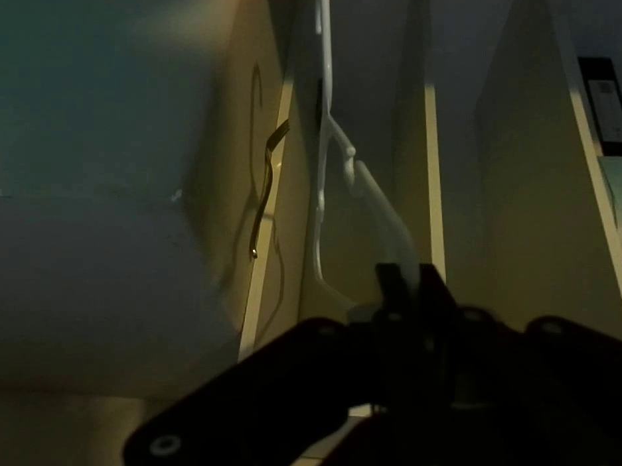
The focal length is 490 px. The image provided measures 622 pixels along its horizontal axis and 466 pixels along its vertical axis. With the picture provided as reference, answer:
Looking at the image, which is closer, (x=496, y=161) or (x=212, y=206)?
(x=212, y=206)

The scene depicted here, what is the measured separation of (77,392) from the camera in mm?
834

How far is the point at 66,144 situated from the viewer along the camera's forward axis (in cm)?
30.2

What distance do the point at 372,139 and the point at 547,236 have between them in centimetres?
54.1

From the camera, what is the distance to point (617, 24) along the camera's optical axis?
92.0 cm

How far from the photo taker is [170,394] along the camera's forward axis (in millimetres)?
765

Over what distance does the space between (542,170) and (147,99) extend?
1.889 ft

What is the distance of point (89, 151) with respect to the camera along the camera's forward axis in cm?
29.9

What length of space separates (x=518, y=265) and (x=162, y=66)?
0.641m

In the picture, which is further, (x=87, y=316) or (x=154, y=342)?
(x=154, y=342)

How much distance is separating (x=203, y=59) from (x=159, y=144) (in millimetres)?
78

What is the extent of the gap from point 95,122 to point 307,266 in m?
0.673

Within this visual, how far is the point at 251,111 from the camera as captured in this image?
45.4 cm

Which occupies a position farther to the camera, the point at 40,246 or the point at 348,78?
the point at 348,78

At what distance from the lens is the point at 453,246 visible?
998mm

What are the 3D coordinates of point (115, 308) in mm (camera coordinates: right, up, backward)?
(-173, -67, -434)

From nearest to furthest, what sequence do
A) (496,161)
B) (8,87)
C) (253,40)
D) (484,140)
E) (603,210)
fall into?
1. (8,87)
2. (253,40)
3. (603,210)
4. (496,161)
5. (484,140)

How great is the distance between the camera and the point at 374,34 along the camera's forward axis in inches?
38.05

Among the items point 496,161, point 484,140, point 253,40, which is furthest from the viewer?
point 484,140

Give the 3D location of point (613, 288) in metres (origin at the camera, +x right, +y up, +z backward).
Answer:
(0.299, -0.055, -0.476)

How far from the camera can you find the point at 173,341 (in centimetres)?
50.5

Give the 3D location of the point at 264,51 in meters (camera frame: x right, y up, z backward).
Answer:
(-0.047, 0.185, -0.496)

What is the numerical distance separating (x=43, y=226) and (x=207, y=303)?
13.7 centimetres
